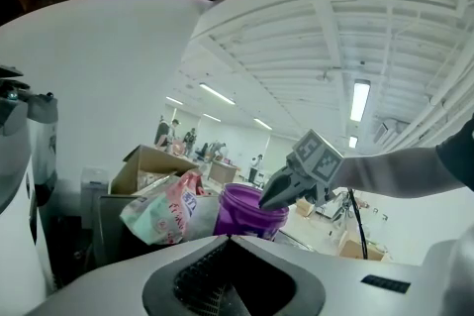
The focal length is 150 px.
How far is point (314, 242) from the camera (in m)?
2.653
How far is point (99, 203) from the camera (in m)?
0.339
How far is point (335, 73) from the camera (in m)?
1.426
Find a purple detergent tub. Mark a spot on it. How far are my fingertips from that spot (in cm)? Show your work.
Where the fingertips would meet: at (237, 230), depth ~ 11.0 cm
Purple detergent tub: at (240, 216), depth ~ 27.9 cm
Forward = object depth - fingertip depth = 27.9 - 11.0 = 16.9 cm
Right of the fingertips ~ 1.9 cm
Down from the fingertips ~ 5.2 cm
Straight-line distance = sqrt(forward**2 + right**2 + down**2) = sqrt(16.9**2 + 1.9**2 + 5.2**2) = 17.8 cm
